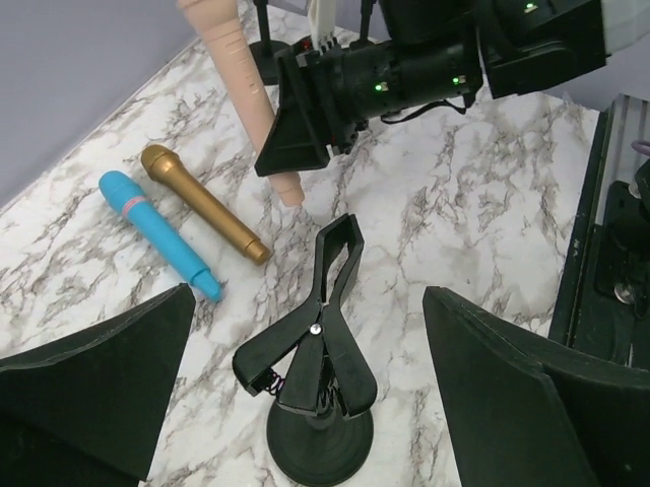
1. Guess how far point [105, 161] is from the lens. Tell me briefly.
0.59 m or so.
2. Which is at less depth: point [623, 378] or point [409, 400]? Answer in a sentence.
Point [623, 378] is closer to the camera.
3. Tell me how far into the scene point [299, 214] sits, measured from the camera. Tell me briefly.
Roughly 0.55 m.
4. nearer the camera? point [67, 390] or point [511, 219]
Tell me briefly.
Closer: point [67, 390]
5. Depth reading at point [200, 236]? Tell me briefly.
Estimated at 0.52 m.
